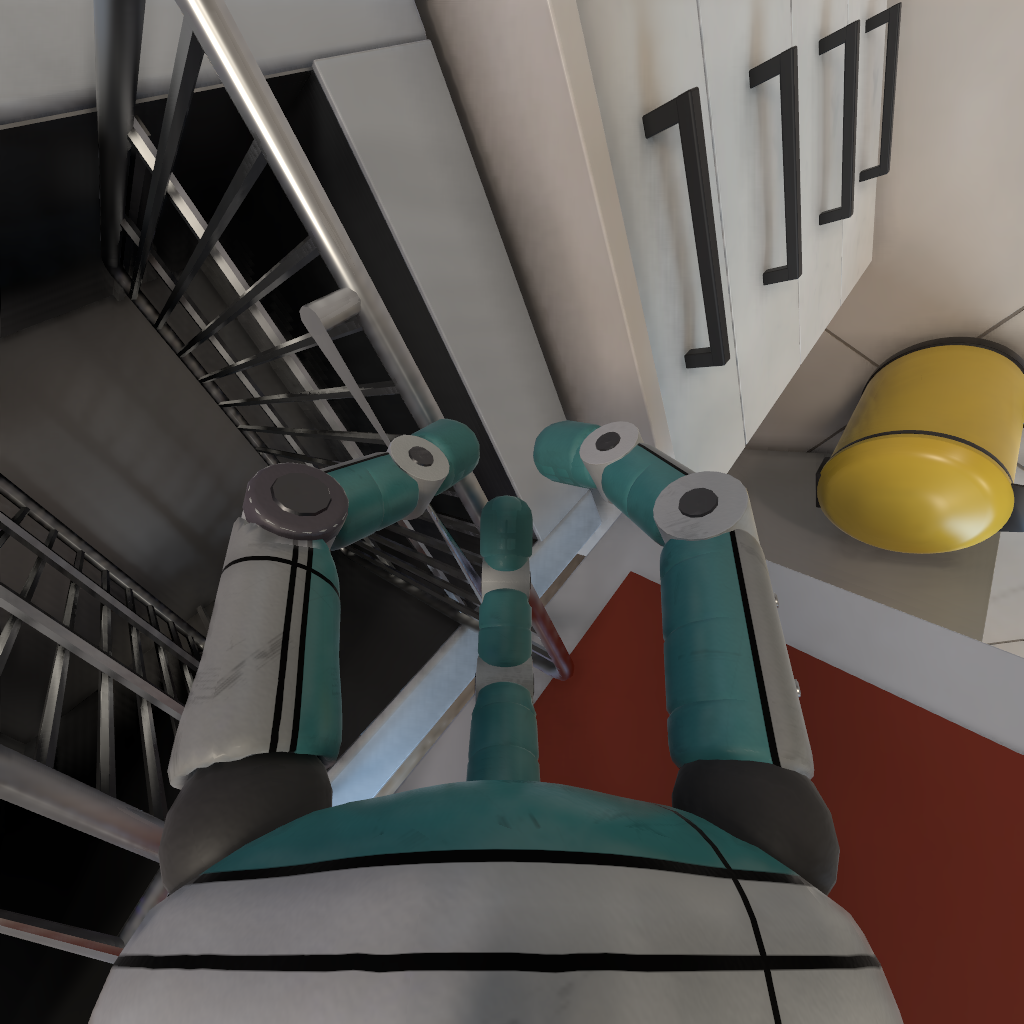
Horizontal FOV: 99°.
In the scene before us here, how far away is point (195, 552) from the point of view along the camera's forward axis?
389 millimetres

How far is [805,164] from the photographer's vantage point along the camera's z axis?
41.1 centimetres

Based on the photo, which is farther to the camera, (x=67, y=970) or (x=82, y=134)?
(x=67, y=970)

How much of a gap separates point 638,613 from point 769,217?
1.232 feet

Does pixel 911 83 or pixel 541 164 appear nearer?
pixel 541 164

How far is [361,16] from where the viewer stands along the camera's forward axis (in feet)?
0.54

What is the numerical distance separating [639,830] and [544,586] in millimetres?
259

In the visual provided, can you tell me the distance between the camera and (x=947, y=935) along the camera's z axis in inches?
5.41

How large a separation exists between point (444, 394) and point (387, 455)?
0.17 metres

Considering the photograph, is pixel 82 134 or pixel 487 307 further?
pixel 487 307

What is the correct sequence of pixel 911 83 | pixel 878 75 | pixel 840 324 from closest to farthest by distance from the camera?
pixel 878 75 < pixel 911 83 < pixel 840 324

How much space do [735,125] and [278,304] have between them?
0.35m

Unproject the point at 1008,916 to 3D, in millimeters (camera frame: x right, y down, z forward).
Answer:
(159, 129, 138)

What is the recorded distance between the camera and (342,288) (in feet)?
0.33

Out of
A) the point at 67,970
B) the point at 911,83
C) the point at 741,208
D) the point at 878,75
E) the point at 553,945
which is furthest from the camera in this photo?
the point at 911,83

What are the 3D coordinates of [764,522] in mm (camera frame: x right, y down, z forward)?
(504, 21, 858)

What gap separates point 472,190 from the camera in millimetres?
208

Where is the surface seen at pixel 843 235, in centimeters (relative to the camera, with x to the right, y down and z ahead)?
(41.0, -34.2, 53.1)

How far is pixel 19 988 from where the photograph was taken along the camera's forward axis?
0.597 ft

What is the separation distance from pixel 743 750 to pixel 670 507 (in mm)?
37

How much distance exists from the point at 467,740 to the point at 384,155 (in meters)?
0.26

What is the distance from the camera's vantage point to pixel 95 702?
34.3 centimetres

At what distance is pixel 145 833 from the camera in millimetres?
110
